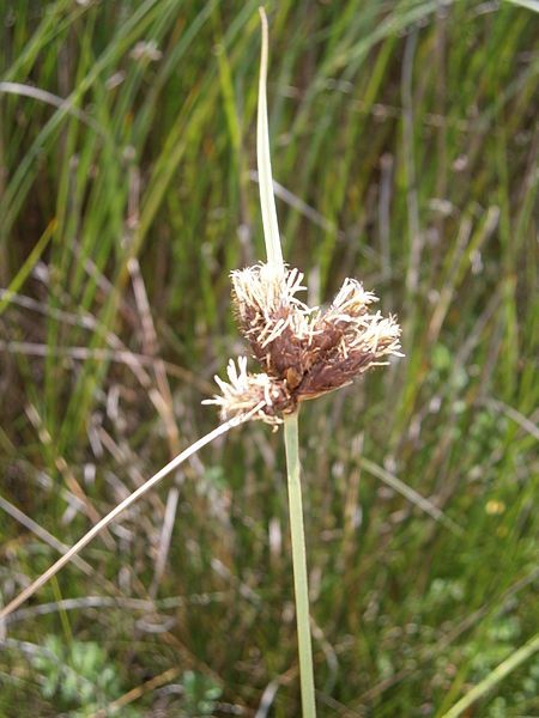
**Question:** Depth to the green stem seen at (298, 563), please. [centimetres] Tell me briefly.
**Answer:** Maybe 24.0 centimetres.

